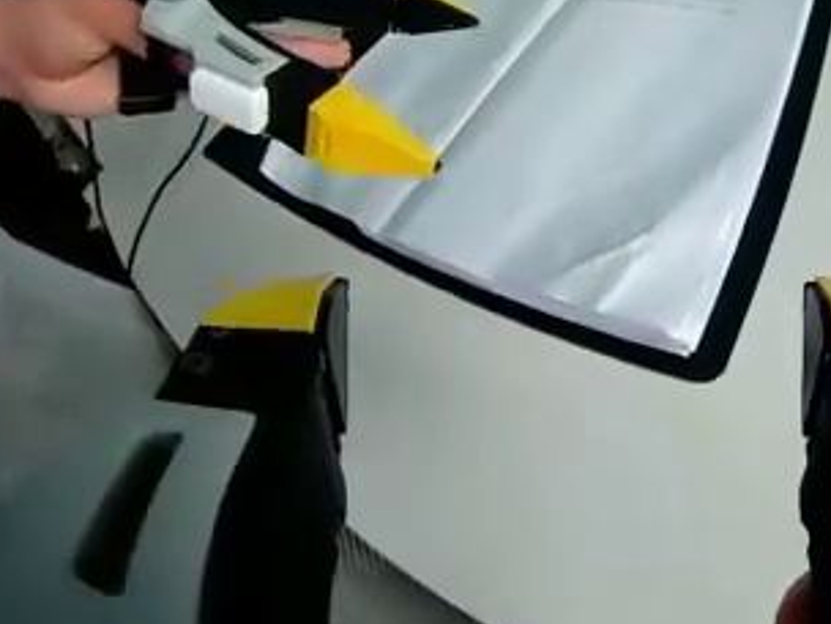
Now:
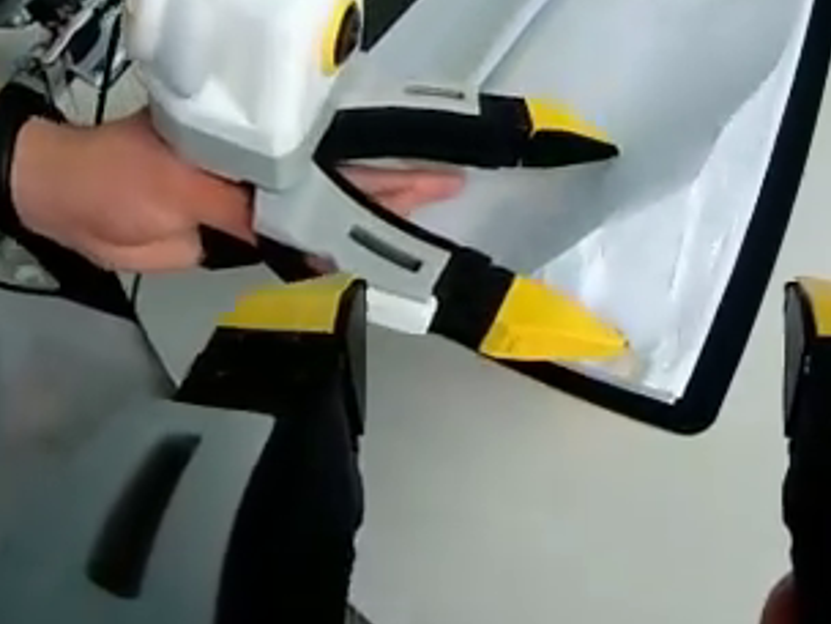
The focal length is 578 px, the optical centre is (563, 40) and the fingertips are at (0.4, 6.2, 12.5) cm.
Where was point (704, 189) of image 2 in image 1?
[706, 191]
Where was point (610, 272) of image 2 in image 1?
[621, 256]
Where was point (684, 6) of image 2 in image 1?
[691, 23]
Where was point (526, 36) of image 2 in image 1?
[539, 41]
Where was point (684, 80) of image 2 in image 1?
[690, 91]
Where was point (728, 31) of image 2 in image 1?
[730, 49]
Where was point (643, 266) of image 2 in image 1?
[652, 254]
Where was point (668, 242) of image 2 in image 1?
[674, 234]
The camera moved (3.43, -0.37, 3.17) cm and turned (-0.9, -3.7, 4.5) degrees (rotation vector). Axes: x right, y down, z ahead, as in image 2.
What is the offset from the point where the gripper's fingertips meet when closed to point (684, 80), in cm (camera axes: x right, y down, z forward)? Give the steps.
In image 1: (690, 91)
Lens distortion: small
Corrected for the turn = (690, 91) rotated by (0.9, 3.7, -4.5) degrees = (733, 71)
Parallax in x = 733 − 684 = 49 px
Pixels from centre = 733 − 563 = 170 px
Depth = (focal length × move right − pixels from centre × move ahead) ÷ parallax = (578 × 3.43 − 170 × 3.17) ÷ 49 = (1982.54 − 538.9) ÷ 49 = 1443.64 ÷ 49 = 29.5 cm
Right of the camera ≈ 6.3 cm
Down from the camera ≈ 2.1 cm
Offset = (right, down, depth) − fingertips = (6.3, 2.1, 29.5) − (0.4, 6.2, 12.5) = (5.9, -4.1, 17.0) cm
Is that point where the fingertips would close? no
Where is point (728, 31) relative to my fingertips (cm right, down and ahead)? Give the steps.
In image 1: (730, 49)
Lens distortion: small
Corrected for the turn = (730, 49) rotated by (0.9, 3.7, -4.5) degrees = (771, 25)
Parallax in x = 771 − 728 = 43 px
Pixels from centre = 771 − 563 = 208 px
Depth = (focal length × move right − pixels from centre × move ahead) ÷ parallax = (578 × 3.43 − 208 × 3.17) ÷ 43 = (1982.54 − 659.36) ÷ 43 = 1323.18 ÷ 43 = 30.8 cm
Right of the camera ≈ 9.0 cm
Down from the camera ≈ -0.5 cm
Offset = (right, down, depth) − fingertips = (9.0, -0.5, 30.8) − (0.4, 6.2, 12.5) = (8.6, -6.7, 18.3) cm
Is that point where the fingertips would close? no
